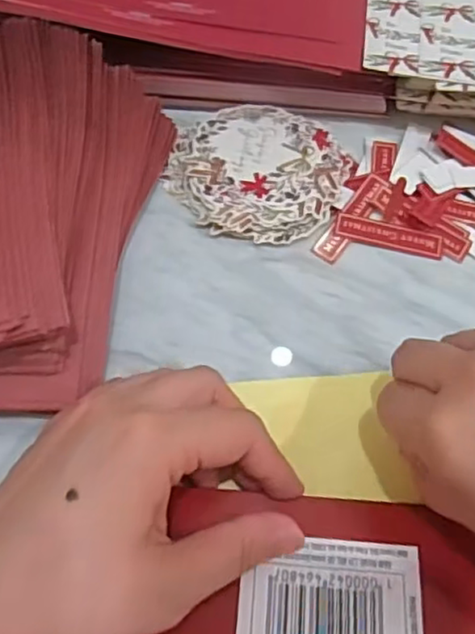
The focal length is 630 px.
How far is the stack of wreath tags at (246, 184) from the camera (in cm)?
36.5
